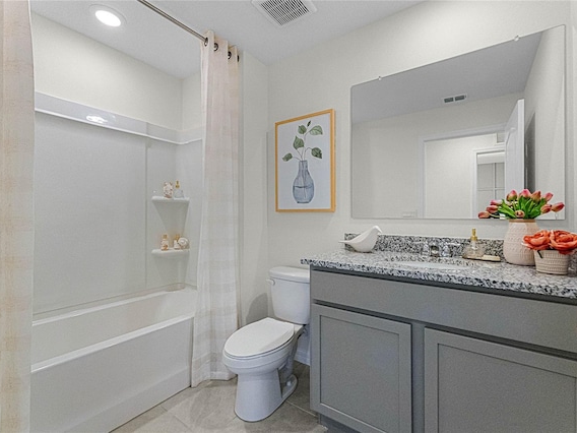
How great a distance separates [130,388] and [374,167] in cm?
197

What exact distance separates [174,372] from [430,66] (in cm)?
247

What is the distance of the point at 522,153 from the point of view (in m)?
1.44

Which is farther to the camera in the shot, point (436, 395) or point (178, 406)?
point (178, 406)

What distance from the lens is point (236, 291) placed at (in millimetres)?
2172

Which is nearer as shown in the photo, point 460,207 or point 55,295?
point 460,207

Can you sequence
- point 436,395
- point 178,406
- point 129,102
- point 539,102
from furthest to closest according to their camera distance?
point 129,102, point 178,406, point 539,102, point 436,395

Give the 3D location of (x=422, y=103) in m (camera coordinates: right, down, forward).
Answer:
(0.82, -0.69, 1.73)

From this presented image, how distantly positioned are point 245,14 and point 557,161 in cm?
195

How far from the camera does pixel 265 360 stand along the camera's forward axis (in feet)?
5.12

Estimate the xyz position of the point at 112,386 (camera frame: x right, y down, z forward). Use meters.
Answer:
(-0.94, 0.91, 1.57)

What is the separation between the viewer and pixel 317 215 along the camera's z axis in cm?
217

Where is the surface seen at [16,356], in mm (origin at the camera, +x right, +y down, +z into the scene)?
(-1052, 541, 1149)

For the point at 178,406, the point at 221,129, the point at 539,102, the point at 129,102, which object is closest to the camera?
the point at 539,102

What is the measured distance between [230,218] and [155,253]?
995 mm

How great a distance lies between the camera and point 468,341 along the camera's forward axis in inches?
41.7

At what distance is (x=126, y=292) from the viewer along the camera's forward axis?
8.09 feet

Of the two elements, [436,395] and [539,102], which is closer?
[436,395]

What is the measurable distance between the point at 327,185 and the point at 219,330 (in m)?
1.29

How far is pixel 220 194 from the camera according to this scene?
2.05m

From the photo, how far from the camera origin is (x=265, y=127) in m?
2.44

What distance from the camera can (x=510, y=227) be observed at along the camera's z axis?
1337mm

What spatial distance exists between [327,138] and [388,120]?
0.44 meters
